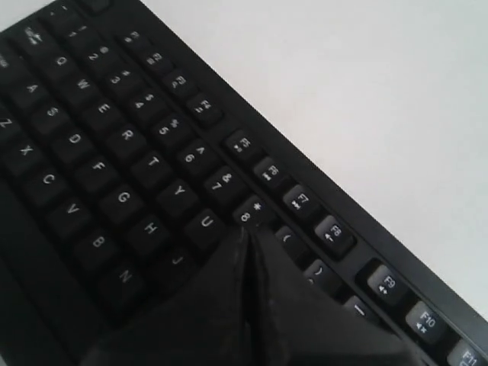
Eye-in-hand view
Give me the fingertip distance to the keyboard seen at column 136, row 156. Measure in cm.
8.0 centimetres.
